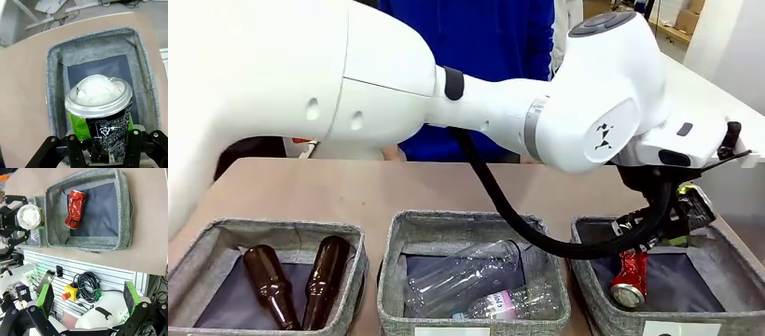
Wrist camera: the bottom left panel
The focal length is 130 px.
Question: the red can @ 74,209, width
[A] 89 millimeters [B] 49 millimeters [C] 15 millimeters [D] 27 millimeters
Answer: [B] 49 millimeters

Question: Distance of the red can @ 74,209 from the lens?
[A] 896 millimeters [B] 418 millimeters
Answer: [B] 418 millimeters

